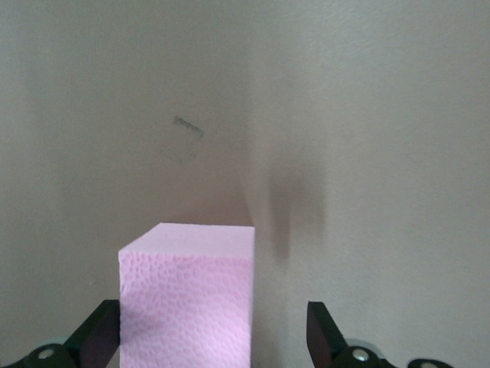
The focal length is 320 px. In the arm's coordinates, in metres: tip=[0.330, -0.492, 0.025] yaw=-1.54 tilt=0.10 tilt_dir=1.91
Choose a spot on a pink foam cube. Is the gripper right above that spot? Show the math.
Pink foam cube: pixel (188, 311)
Going straight down, the gripper lands at: (213, 319)
Error right in the picture ≈ -0.006 m
Error up in the picture ≈ 0.019 m
Picture right, in the arm's axes = (cos(yaw), sin(yaw)) = (cos(-1.54), sin(-1.54)) = (0.031, -1.000)
Picture up, in the arm's axes = (-sin(yaw), cos(yaw)) = (1.000, 0.031)
Move = error right × picture right + error up × picture up = -0.006 × (0.031, -1.000) + 0.019 × (1.000, 0.031) = (0.019, 0.007) m
New position = tip + move = (0.330, -0.492) + (0.019, 0.007) = (0.349, -0.485) m
Distance to move = √(0.019² + 0.007²) = 0.02025 m
Lined up (within 0.02 m)? 0.02025 ≥ 0.02, so no
